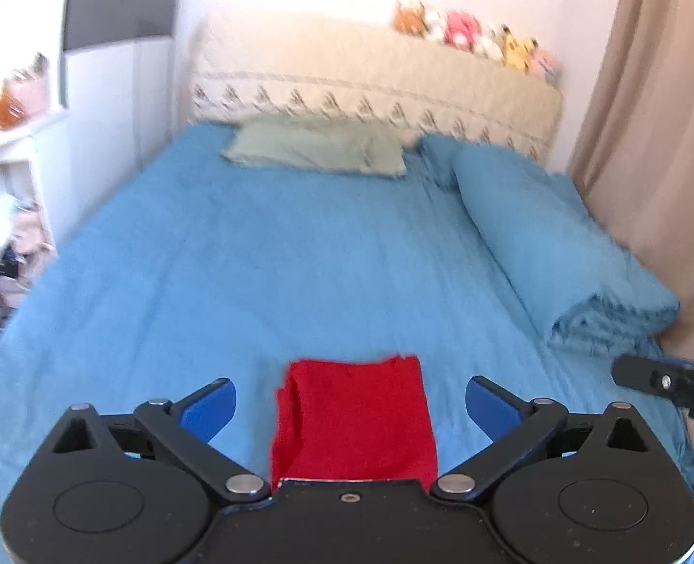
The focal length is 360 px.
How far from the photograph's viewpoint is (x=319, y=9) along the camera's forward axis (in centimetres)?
129.3

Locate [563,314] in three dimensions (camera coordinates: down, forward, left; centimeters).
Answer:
(6.4, 64.5, -45.0)

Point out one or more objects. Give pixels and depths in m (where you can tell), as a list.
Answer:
- blue bedsheet [269,274]: 0.759 m
- folded red cloth [355,418]: 0.524 m
- beige curtain [667,134]
- green pillow [317,151]: 1.232 m
- rolled blue duvet [562,250]: 0.730 m

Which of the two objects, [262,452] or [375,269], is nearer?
[262,452]

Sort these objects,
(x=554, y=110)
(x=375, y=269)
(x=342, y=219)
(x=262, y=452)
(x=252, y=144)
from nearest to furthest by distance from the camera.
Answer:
(x=262, y=452) → (x=375, y=269) → (x=342, y=219) → (x=252, y=144) → (x=554, y=110)

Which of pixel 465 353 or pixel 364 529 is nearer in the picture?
pixel 364 529

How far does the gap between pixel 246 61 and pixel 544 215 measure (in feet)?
4.570

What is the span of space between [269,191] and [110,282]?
55.7 cm

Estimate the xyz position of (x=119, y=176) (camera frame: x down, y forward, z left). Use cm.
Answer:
(-42.9, 117.0, 90.4)

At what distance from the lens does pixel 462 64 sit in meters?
1.390

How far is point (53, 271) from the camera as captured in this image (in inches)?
23.58

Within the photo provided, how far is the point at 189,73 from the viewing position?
1439 millimetres

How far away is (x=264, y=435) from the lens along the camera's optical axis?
18.71 inches

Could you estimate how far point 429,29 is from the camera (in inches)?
52.98

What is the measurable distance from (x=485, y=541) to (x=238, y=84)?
1.750 m

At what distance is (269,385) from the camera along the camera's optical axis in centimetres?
54.7

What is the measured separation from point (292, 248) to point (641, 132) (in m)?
1.204

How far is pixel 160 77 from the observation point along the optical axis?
52.91 inches
